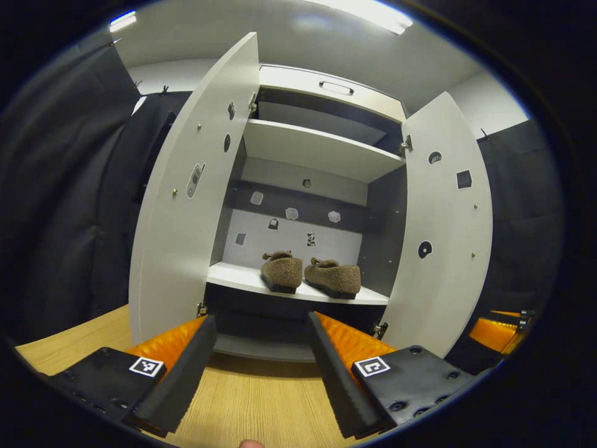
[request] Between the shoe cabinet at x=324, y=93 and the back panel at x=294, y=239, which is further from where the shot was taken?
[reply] the back panel
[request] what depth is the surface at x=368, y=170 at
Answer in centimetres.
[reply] roughly 67 centimetres
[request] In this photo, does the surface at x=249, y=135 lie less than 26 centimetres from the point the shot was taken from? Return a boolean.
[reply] false
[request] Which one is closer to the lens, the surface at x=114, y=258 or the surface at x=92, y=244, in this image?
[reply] the surface at x=92, y=244
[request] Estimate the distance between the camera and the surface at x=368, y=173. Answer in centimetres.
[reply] roughly 69 centimetres
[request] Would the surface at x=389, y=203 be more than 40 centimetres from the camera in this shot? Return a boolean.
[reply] true
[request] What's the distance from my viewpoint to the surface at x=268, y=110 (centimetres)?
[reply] roughly 62 centimetres
